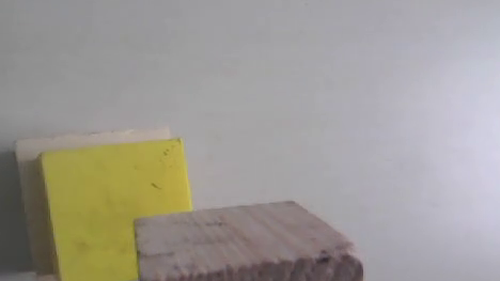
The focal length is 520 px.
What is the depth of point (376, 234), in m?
0.44
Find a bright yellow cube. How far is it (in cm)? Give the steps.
Location: (100, 187)
Edges: (51, 224), (190, 204)
Apparent size = √((190 − 51)² + (224 − 204)²) = 140 px
True size ≈ 5.8 cm
Distance from the camera = focal length × true size / apparent size = 520 × 5.8 / 140 = 21.5 cm
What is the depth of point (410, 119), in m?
0.46
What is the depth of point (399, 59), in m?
0.45
